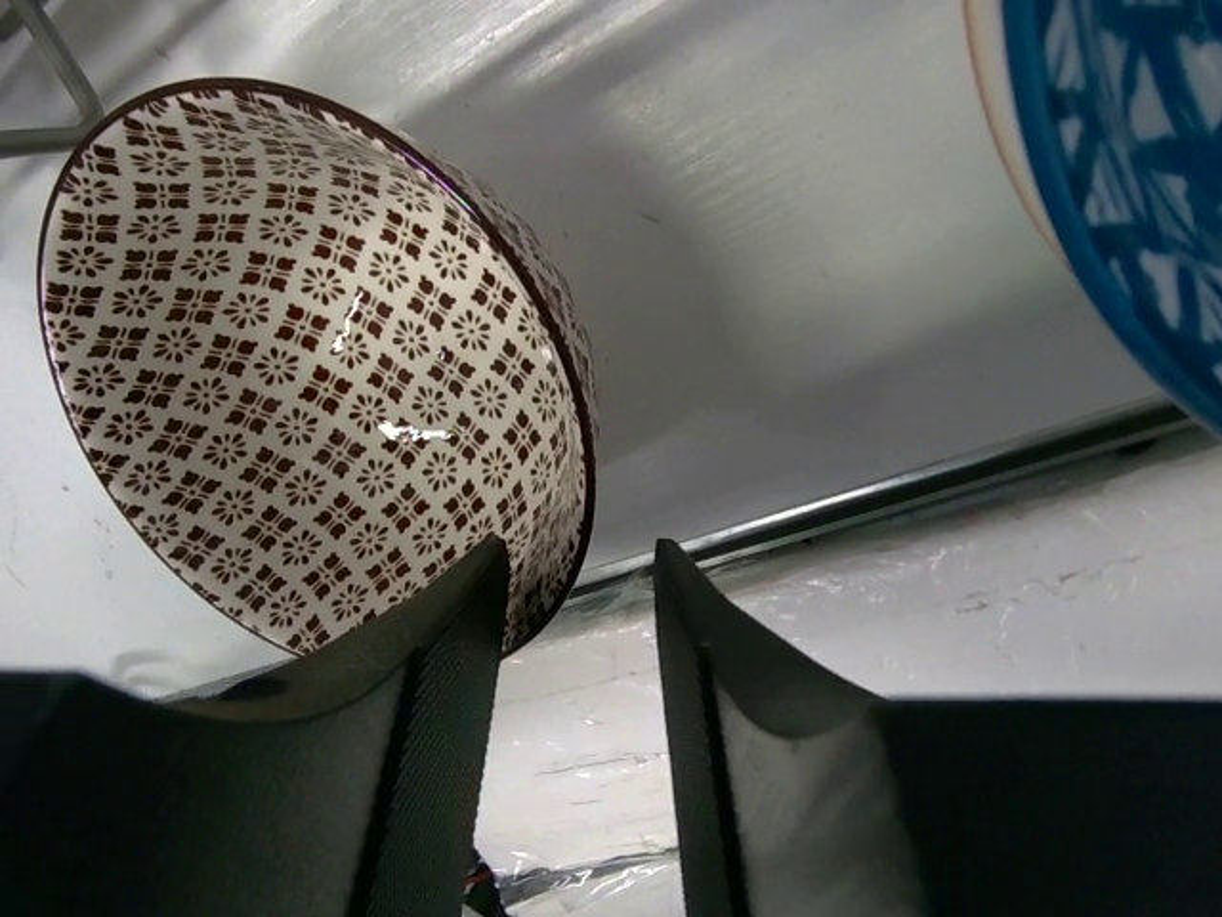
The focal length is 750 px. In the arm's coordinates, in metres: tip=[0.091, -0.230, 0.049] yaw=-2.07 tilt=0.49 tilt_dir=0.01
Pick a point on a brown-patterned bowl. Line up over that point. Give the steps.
Brown-patterned bowl: at (287, 363)
Spot straight below the gripper: (578, 552)
Error right in the picture ≈ -0.083 m
Error up in the picture ≈ 0.023 m
Picture right, in the arm's axes = (cos(yaw), sin(yaw)) = (cos(-2.07), sin(-2.07)) = (-0.479, -0.878)
Picture up, in the arm's axes = (-sin(yaw), cos(yaw)) = (0.878, -0.479)
Move = error right · picture right + error up · picture up = -0.083 · (-0.479, -0.878) + 0.023 · (0.878, -0.479) = (0.060, 0.062) m
New position = tip + move = (0.091, -0.230) + (0.060, 0.062) = (0.151, -0.168) m
Distance to move = √(0.060² + 0.062²) = 0.086 m
Lined up already (within 0.02 m)? 0.086 ≥ 0.02, so no
